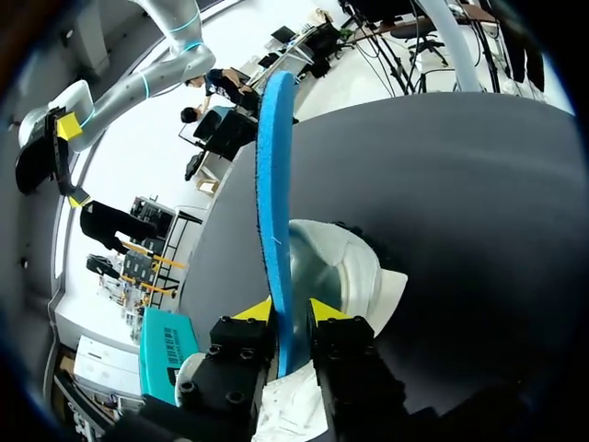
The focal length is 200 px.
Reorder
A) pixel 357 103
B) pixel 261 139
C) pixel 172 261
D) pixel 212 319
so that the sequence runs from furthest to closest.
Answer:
pixel 172 261 → pixel 357 103 → pixel 212 319 → pixel 261 139

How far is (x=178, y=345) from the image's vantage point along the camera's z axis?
1.229 ft

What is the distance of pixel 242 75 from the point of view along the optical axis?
2191 mm

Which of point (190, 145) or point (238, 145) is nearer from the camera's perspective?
point (238, 145)

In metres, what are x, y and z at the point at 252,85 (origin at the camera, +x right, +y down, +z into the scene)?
(-0.606, -2.126, 2.335)

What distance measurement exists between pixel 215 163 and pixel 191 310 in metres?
2.18

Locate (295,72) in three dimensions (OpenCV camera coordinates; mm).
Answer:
(66, -3265, 3190)

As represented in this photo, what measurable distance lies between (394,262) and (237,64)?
12.687ft

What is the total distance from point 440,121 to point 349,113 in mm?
194

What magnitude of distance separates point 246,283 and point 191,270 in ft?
1.44

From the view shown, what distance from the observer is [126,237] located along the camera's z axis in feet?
6.20

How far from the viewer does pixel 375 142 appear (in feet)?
0.84

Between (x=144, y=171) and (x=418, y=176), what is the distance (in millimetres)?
3101

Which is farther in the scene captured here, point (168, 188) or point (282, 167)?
point (168, 188)

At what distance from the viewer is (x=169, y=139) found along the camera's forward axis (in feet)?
7.42

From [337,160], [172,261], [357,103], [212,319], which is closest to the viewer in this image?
[337,160]

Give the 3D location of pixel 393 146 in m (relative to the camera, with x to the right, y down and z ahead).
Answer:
(0.139, -0.109, 0.228)

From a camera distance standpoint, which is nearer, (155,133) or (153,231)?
(153,231)

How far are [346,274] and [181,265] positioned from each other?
227.7 cm

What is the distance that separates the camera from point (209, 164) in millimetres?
2258

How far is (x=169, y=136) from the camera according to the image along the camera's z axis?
224.7 centimetres

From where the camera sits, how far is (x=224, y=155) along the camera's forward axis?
65.75 inches

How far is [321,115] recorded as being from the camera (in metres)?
0.41
